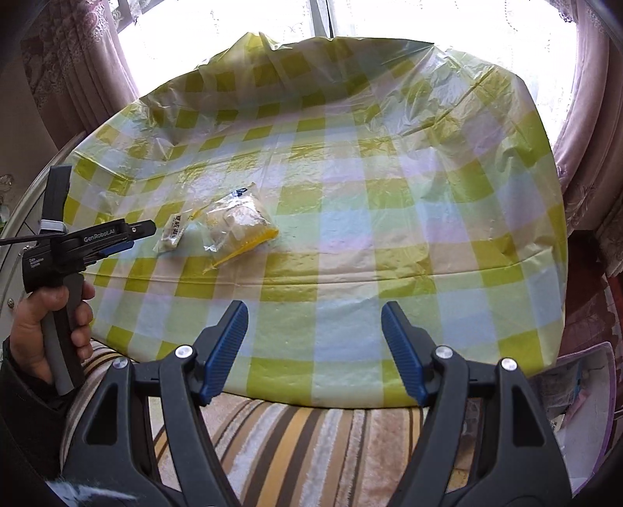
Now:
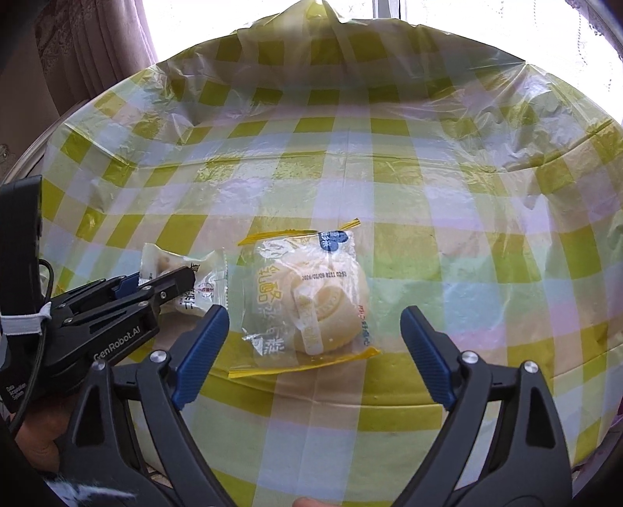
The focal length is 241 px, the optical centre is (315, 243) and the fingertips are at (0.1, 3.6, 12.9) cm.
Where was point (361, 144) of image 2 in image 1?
[286, 141]
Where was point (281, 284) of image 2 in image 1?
[217, 217]
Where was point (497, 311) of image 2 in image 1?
[365, 226]
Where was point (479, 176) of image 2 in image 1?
[374, 145]
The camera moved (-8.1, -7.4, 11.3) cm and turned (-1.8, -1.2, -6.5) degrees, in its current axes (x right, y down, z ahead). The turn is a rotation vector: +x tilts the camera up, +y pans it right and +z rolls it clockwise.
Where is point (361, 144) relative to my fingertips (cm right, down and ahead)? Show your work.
Same point in image 1: (286, 141)
Lens distortion: too large to triangulate
Estimated depth ≈ 28.7 cm
Right of the camera ≈ 6.0 cm
Down from the camera ≈ -12.6 cm
Offset = (right, down, depth) − fingertips = (6.0, -12.6, 28.7) − (0.1, 3.6, 12.9) = (5.9, -16.2, 15.8) cm
Between the fingers? no
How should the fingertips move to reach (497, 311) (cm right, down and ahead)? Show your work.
Same point in image 1: (365, 226)
Lens distortion: too large to triangulate
Estimated depth ≈ 14.4 cm
Right of the camera ≈ 14.4 cm
Down from the camera ≈ 5.4 cm
Offset = (right, down, depth) − fingertips = (14.4, 5.4, 14.4) − (0.1, 3.6, 12.9) = (14.3, 1.8, 1.5) cm
Between the fingers? no
